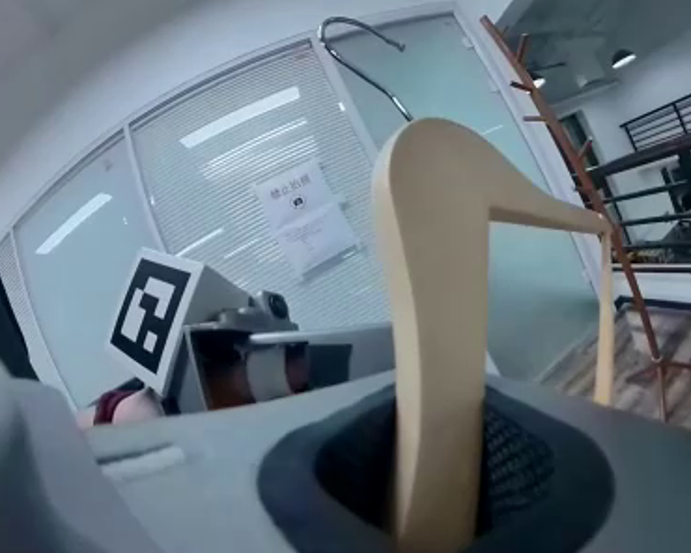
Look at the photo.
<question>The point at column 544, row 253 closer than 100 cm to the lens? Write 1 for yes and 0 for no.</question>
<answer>0</answer>
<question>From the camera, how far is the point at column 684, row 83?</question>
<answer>Maybe 220.2 cm.</answer>
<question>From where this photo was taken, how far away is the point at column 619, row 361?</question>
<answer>111.4 cm or so.</answer>
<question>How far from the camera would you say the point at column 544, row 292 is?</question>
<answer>The point at column 544, row 292 sits about 147.3 cm away.</answer>
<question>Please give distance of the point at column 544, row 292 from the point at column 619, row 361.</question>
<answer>Estimated: 63.1 cm.</answer>
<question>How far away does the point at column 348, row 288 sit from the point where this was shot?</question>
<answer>I'd estimate 143.1 cm.</answer>
